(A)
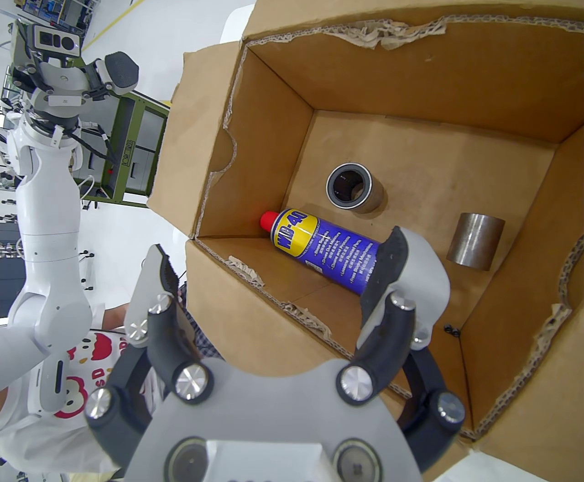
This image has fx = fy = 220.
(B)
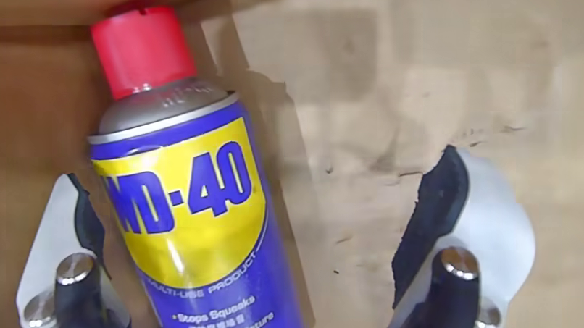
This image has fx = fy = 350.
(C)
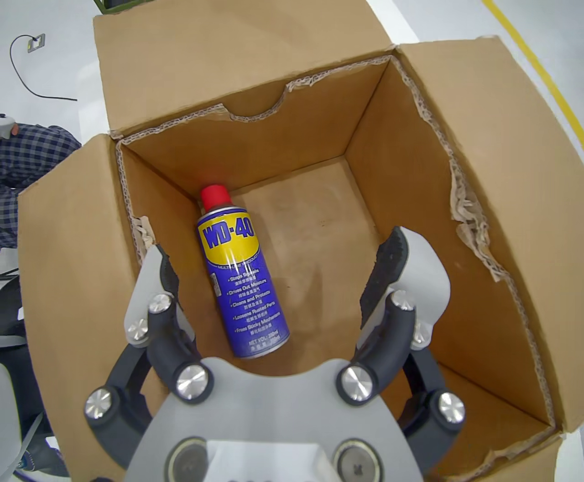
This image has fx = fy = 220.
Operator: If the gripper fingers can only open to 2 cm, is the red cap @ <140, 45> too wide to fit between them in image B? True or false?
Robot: True.
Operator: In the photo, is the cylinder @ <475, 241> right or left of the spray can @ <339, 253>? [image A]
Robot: Right.
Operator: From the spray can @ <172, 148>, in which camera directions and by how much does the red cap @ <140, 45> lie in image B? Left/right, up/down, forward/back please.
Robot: Left by 1.3 cm, up by 3.6 cm, forward by 0.7 cm.
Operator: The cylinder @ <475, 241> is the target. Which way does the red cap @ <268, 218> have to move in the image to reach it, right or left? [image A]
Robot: Right.
